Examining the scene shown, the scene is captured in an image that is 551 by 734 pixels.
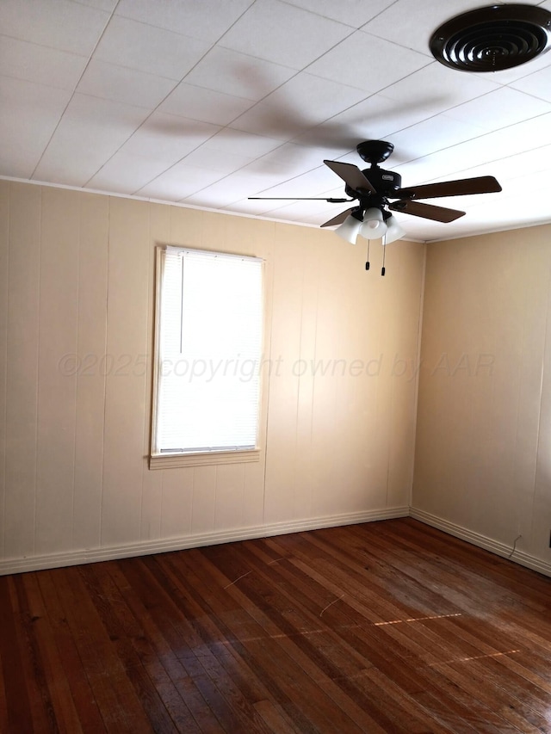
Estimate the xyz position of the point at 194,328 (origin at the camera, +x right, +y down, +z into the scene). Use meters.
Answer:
(-0.63, -0.30, 4.45)

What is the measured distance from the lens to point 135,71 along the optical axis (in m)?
2.17

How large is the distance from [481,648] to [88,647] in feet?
7.18

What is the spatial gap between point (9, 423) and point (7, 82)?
7.64ft

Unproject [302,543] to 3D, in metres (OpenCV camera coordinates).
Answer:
(0.23, 1.47, 4.77)

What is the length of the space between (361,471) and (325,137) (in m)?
3.37

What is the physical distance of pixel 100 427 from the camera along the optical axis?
419cm

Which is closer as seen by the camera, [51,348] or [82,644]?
[82,644]

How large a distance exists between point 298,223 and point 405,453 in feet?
8.00

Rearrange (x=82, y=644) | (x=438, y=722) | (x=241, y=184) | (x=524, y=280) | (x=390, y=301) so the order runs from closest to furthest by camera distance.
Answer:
(x=438, y=722) → (x=82, y=644) → (x=241, y=184) → (x=524, y=280) → (x=390, y=301)

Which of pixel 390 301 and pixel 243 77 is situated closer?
pixel 243 77

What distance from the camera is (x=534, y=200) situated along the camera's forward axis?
149 inches

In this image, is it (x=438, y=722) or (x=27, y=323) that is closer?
(x=438, y=722)

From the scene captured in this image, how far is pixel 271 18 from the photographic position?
177cm

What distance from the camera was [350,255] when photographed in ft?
16.8

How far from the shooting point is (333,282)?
506cm

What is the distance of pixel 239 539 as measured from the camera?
476 cm

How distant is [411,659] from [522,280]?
9.78 feet

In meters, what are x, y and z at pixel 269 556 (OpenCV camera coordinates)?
(-0.04, 1.48, 4.47)

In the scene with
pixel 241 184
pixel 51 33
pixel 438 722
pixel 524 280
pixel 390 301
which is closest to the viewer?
pixel 51 33

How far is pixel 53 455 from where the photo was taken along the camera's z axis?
4.04 metres

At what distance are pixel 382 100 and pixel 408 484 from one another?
4.09 metres

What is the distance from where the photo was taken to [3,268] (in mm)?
3832
